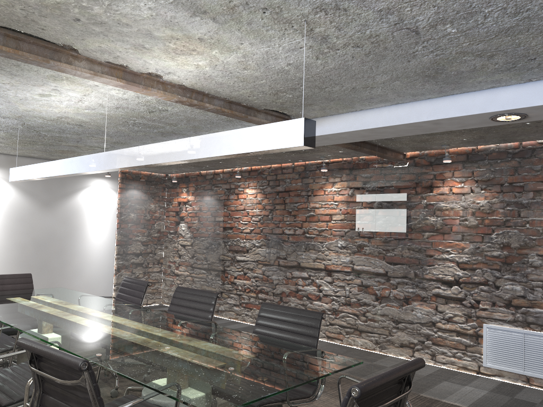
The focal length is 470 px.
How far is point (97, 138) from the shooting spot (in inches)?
184

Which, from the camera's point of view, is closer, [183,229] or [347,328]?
[347,328]

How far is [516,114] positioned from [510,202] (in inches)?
36.6

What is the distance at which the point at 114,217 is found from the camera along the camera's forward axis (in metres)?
7.15

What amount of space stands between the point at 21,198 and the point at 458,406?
18.4 ft

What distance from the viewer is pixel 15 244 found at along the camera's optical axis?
6107mm

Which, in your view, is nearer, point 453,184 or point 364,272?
point 453,184

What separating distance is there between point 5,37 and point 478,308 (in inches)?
137

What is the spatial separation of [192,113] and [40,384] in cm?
218

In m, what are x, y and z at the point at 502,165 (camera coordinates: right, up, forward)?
(1.72, 0.29, 3.50)

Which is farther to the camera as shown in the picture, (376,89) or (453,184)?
(453,184)

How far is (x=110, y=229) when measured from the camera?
279 inches

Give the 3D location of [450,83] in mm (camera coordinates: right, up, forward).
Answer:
(1016, 677, 2661)

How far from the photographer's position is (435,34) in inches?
78.9

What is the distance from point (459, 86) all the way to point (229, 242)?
334 centimetres

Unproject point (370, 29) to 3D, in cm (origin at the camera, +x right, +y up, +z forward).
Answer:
(42, 73, 198)

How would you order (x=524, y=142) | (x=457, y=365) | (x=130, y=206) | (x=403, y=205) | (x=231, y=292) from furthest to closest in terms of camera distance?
(x=130, y=206)
(x=231, y=292)
(x=403, y=205)
(x=457, y=365)
(x=524, y=142)

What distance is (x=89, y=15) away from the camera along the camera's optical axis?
6.32 feet

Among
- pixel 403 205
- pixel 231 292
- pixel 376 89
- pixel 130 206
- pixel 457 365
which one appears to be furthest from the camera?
pixel 130 206

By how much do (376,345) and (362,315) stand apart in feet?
0.92

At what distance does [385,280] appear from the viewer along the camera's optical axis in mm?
4083

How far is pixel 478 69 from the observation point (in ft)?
7.91

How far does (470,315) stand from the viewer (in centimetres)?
359
